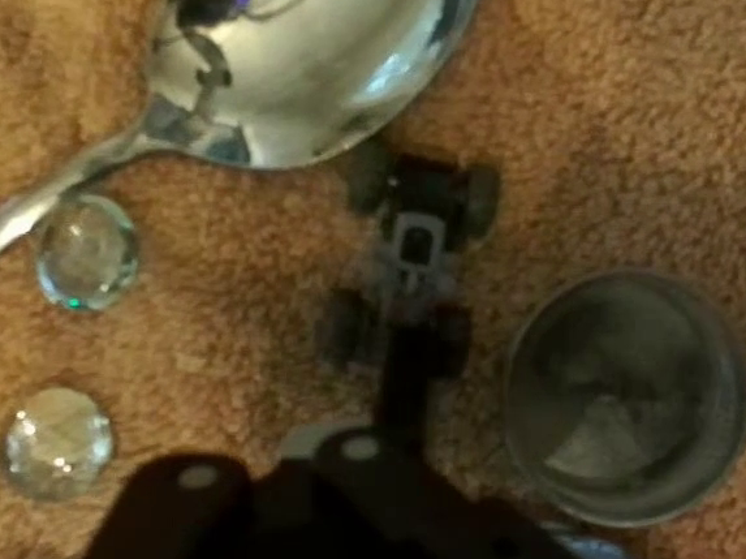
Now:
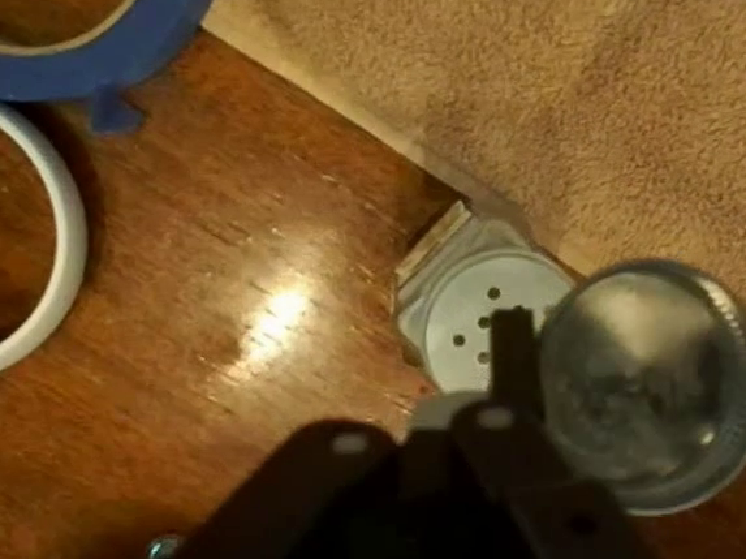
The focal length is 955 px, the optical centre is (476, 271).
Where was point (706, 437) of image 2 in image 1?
moved
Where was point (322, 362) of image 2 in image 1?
out of view
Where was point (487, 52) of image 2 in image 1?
out of view
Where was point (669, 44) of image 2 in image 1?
out of view
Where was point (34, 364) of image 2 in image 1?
out of view
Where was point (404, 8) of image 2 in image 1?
out of view
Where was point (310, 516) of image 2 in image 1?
on the gripper
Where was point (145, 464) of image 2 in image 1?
out of view
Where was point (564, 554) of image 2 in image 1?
on the gripper
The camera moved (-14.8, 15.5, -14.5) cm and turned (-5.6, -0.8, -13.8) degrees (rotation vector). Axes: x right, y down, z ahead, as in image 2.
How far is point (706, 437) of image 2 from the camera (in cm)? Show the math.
Same point in image 1: it moved, so can't triangulate
Estimated depth ≈ 18.0 cm
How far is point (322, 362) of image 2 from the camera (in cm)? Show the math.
Same point in image 1: out of view, so can't triangulate
Estimated depth ≈ 32.6 cm
